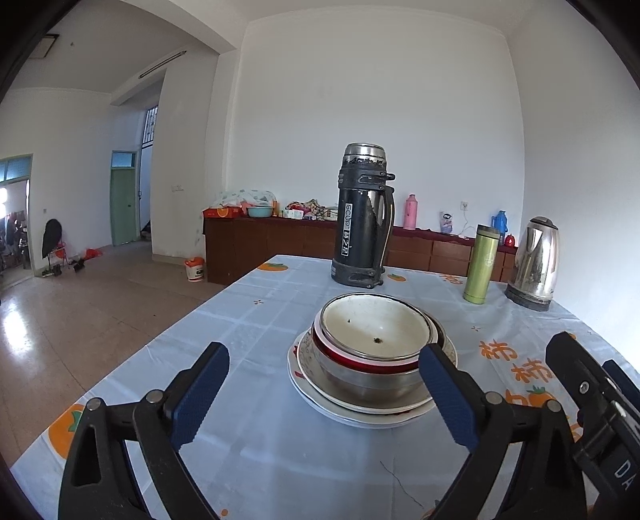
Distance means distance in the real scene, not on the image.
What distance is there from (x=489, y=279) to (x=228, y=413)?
588mm

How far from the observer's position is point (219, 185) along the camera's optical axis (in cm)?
275.8

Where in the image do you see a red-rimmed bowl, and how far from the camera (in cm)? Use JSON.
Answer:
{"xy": [351, 361], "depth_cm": 17.5}

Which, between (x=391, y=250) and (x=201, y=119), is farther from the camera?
(x=201, y=119)

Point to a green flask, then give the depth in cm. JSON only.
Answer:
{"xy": [481, 264], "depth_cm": 48.7}

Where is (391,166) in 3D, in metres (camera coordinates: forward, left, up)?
(2.331, -0.721, 1.141)

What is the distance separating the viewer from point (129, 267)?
2.96 metres

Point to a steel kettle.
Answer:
[536,264]

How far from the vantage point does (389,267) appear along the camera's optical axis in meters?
0.75

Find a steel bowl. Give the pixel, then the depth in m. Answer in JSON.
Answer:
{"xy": [368, 380], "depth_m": 0.174}

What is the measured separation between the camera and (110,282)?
7.858 ft

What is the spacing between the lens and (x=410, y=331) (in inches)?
9.20

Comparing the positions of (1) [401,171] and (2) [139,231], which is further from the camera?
(2) [139,231]

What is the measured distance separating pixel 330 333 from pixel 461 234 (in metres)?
2.65

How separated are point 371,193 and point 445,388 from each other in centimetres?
48.8

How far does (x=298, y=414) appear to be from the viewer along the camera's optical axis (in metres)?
0.21

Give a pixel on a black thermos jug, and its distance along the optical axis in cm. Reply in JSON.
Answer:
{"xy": [362, 218], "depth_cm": 52.5}

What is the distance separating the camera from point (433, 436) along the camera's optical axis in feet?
0.59

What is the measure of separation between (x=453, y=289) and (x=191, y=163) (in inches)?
135.43

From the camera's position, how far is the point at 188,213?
298.6 centimetres

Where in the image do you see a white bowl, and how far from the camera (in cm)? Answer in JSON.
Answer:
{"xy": [372, 326], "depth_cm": 25.9}

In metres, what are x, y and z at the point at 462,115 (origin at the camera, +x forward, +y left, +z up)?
(1.954, -1.539, 1.757)
